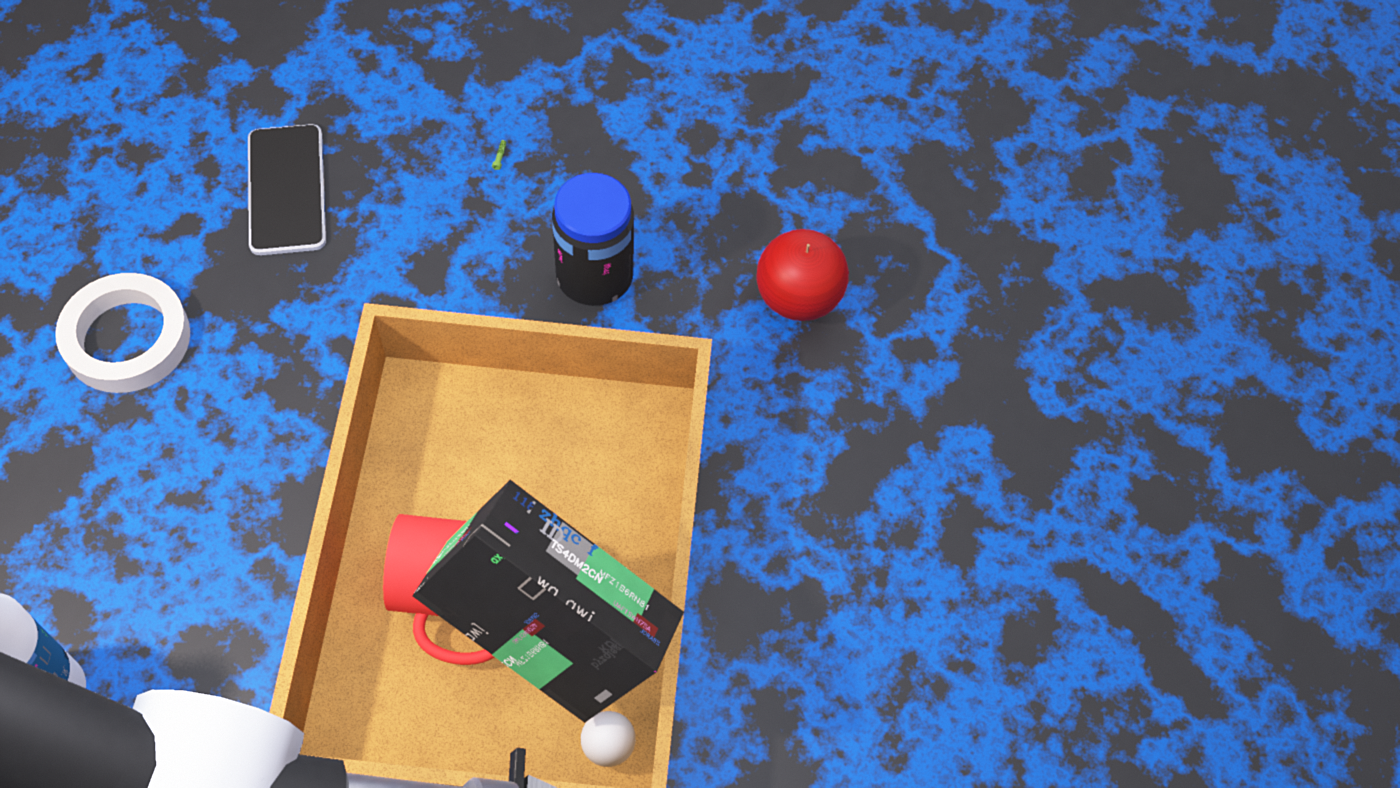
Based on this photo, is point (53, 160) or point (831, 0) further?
point (831, 0)

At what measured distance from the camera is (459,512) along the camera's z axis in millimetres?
1297

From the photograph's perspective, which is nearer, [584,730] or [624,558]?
[584,730]

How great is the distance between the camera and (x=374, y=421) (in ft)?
4.377

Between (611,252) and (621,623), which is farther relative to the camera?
(611,252)

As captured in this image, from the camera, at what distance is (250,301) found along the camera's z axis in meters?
1.389

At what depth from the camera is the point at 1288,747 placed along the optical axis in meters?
1.236

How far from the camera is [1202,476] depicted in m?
1.350

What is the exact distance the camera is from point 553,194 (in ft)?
4.794

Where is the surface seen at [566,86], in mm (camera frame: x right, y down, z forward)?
(-134, -308, 1524)

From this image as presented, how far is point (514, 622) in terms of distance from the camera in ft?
3.661

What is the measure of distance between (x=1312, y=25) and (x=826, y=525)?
79.5 cm

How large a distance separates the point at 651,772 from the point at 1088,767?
0.350 metres

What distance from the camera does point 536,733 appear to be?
1.210 m

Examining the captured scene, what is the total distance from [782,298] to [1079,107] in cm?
41.6

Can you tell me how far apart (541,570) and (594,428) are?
27.4cm

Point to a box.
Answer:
(549,603)

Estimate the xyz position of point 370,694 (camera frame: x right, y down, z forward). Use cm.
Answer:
(-26.4, 24.1, 121.9)
